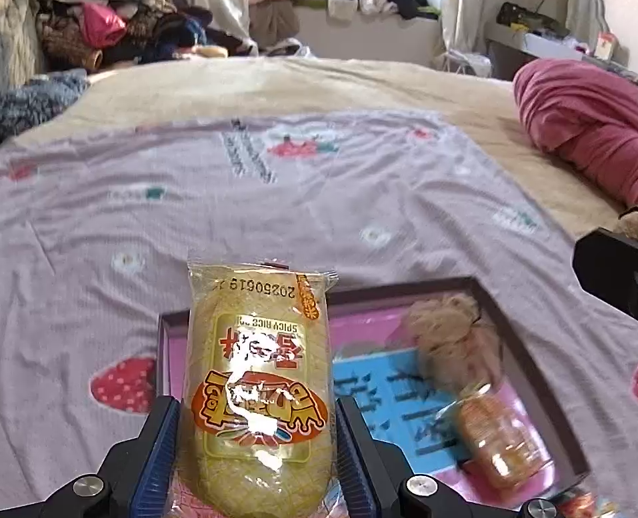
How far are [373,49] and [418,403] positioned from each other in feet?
9.072

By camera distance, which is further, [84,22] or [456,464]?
[84,22]

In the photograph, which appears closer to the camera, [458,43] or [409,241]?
[409,241]

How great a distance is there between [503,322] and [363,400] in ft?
0.516

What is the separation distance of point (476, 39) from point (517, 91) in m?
2.179

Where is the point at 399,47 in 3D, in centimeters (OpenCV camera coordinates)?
(60.6, -148.6, 260.0)

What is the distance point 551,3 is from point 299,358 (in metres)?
3.725

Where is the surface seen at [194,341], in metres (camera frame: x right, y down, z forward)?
(-0.035, 0.023, 0.112)

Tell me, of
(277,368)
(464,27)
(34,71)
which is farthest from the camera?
(464,27)

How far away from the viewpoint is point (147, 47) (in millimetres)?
1408

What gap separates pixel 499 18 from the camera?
2.563 meters

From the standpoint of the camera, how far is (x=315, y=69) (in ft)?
4.088

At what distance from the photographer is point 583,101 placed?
0.706m

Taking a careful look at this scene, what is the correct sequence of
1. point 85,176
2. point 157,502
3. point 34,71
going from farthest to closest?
point 34,71 → point 85,176 → point 157,502

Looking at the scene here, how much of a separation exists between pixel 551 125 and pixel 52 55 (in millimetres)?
1581

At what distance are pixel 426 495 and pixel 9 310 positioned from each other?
0.420 m

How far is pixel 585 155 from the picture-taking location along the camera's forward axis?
740mm

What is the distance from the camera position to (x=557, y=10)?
2.507 meters

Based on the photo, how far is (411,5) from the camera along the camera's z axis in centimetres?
242.2

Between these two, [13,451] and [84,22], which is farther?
[84,22]

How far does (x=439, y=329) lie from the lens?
0.320 metres

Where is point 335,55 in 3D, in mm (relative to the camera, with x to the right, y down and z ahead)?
(145, -1367, 2537)

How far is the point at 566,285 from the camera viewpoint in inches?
17.68
